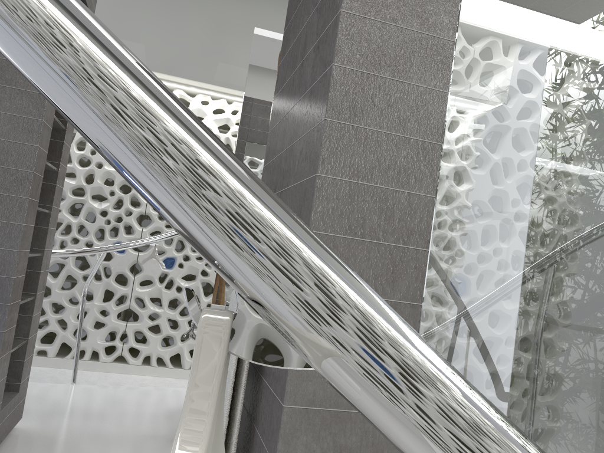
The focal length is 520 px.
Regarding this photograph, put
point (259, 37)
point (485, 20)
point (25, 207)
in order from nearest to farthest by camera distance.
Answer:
1. point (485, 20)
2. point (25, 207)
3. point (259, 37)

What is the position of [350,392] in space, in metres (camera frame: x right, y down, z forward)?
(0.03, 0.10, 0.30)

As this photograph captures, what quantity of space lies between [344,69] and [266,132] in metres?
2.46

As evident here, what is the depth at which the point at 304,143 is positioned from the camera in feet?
4.58

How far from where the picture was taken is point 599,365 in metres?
1.40

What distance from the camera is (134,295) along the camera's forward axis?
5.54m

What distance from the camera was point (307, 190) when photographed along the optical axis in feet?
4.21

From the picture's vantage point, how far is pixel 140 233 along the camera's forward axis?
18.3ft

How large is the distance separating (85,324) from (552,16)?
17.1 feet

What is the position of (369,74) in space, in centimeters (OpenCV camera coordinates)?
(16, -37, 126)

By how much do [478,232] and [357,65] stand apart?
51 centimetres

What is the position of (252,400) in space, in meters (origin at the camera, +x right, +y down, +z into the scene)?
(-0.14, 0.50, 1.51)

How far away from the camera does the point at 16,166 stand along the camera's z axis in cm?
260

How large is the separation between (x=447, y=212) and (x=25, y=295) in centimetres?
272

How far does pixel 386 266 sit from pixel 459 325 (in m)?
0.24

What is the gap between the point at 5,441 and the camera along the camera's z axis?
301 cm

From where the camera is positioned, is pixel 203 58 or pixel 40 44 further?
pixel 203 58

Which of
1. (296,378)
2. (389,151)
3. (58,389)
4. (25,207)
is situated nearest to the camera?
(296,378)

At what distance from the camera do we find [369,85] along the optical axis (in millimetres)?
1258

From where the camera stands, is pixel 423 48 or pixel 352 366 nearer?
pixel 352 366

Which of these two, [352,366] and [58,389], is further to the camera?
[58,389]

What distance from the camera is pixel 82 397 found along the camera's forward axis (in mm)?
4013

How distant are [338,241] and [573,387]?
2.48ft
